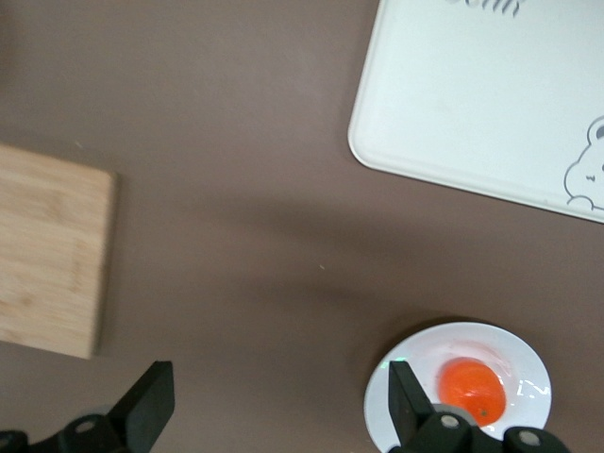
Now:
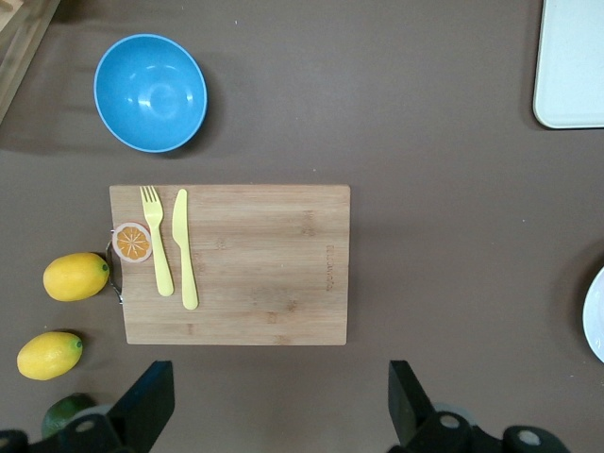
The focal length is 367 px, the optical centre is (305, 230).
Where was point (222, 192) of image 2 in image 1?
out of view
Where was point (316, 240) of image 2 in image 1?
[63, 228]
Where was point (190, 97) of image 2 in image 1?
out of view
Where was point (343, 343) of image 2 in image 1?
[87, 356]
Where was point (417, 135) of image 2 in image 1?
[206, 133]
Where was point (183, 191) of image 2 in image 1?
out of view
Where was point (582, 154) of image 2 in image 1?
[399, 204]
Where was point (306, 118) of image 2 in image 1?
[72, 78]
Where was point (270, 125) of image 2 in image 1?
[26, 76]
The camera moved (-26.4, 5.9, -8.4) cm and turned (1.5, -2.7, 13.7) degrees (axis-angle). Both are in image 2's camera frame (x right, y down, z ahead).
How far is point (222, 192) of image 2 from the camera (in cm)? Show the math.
In image 1: out of view, so can't triangulate
Depth by eye: about 49.7 cm
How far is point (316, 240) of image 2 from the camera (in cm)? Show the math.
In image 1: (63, 228)
Lens distortion: small
With the camera's turn undone = (63, 228) rotated by (-1.5, 2.7, -13.7) degrees = (94, 291)
Shift in x = 94 - 316 = -222 px
Pixels from centre = 94 - 305 = -211 px
Depth = (focal length * move right - pixels from centre * move ahead) / shift = (367 * (-26.4) - (-211) * (-8.4)) / (-222) = (-9688.8 - 1772.4) / (-222) = -11461.2 / (-222) = 51.6 cm
